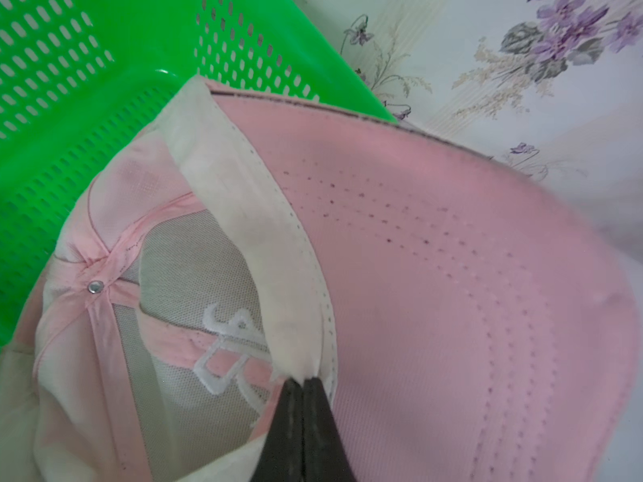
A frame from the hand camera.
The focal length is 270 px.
- Depth check: which is nearer the camera, the point at column 424, row 106 or the point at column 107, row 101?
- the point at column 107, row 101
- What depth would a depth sensor at the camera report for the point at column 185, row 53? In centimeters, please.
- Estimated at 18.7 cm.
- Find the real distance, not the image one, between the point at column 107, row 101 and the point at column 117, row 289. In centimeters, please.
- Roughly 14.4 cm in a straight line.
- How much extra depth does the point at column 607, row 197 have over the point at column 209, row 28? In centimeters, please.
- Close to 18.4 cm.
- Say how far the point at column 424, row 106 is from the point at column 378, row 32. In centimeters, please.
- Around 8.9 cm, point to point.
- Please report the distance between the lens and the point at column 378, row 32. In centimeters, please.
- The depth is 23.2 cm.
